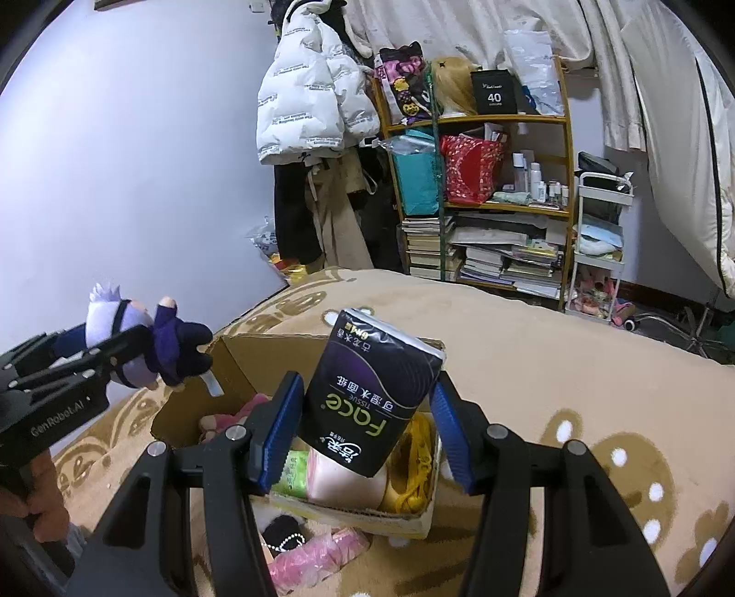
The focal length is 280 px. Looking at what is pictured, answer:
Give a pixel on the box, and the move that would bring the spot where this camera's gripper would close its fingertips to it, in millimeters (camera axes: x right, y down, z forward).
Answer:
(257, 354), offset (-119, 18, 162)

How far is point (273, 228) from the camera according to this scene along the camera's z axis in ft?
4.024

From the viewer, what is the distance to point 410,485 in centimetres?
16.5

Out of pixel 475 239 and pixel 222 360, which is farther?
pixel 475 239

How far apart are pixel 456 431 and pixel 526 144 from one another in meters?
1.223

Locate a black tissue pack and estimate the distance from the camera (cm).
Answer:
(372, 391), 10.6 cm

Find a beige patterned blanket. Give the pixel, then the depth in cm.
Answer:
(551, 368), 29.8 cm

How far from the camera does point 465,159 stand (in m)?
0.849

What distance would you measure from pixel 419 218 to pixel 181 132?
109.0 cm

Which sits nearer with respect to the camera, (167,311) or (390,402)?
(390,402)

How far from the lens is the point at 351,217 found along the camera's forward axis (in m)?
1.152

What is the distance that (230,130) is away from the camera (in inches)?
39.77

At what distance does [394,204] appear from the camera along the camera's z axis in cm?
119.1

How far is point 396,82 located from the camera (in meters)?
0.773

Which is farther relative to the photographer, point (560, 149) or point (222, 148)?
point (222, 148)

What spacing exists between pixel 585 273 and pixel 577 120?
630 millimetres

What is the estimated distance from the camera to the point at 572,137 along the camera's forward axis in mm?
579

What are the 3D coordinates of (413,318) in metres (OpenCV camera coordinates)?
(0.075, 0.022, 0.445)

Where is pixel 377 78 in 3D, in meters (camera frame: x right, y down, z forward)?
(0.041, -0.847, 0.817)

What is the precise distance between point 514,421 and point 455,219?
3.109ft
